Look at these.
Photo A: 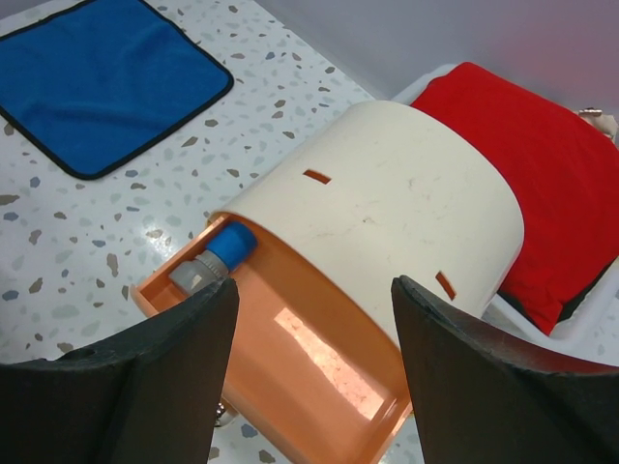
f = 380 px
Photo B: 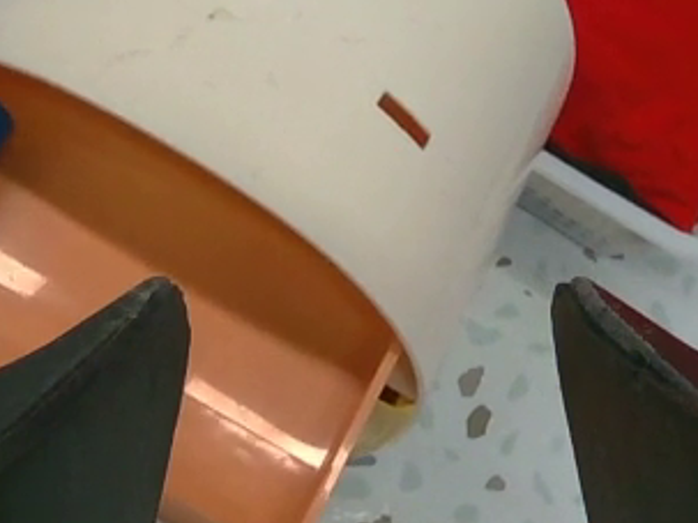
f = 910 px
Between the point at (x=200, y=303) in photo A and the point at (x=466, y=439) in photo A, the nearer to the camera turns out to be the point at (x=466, y=439) in photo A.
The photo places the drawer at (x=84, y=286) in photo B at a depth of 12.4 inches.
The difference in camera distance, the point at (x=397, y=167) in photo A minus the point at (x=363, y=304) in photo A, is 1.9 inches.
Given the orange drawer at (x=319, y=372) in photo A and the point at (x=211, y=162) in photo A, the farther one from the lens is the point at (x=211, y=162) in photo A.
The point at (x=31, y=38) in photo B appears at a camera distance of 10.8 inches.
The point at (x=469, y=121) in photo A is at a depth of 16.6 inches.
